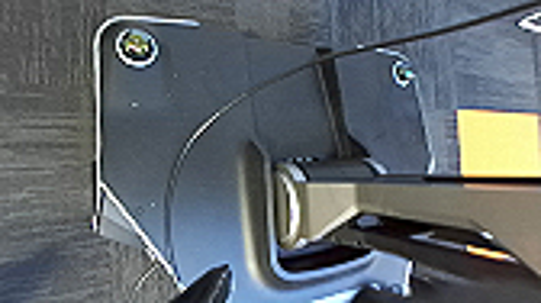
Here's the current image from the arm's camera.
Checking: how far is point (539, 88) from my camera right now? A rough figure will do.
5 feet
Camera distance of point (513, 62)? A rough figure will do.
4 feet
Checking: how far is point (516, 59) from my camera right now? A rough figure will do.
4 feet
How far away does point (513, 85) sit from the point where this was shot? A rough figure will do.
4 feet
